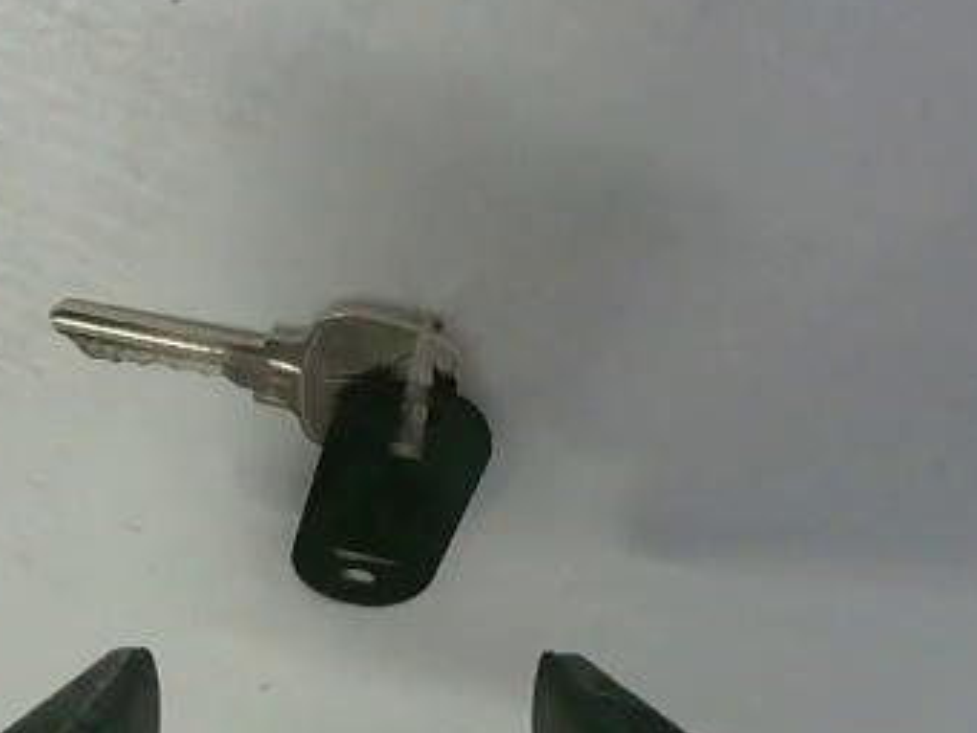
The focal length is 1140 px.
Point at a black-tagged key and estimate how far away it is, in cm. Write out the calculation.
Location: (380, 518)
Edges: (321, 465), (463, 512)
Span in pixels = sqrt((463 - 321)^2 + (512 - 465)^2) = 150 px
Actual span ≈ 2.1 cm
Distance from the camera = focal length * actual span / span in pixels = 1140 * 2.1 / 150 = 16.0 cm
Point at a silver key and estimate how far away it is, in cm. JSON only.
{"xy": [297, 369], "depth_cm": 14.7}
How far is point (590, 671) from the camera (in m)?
0.132
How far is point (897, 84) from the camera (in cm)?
11.1
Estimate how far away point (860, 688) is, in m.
0.184
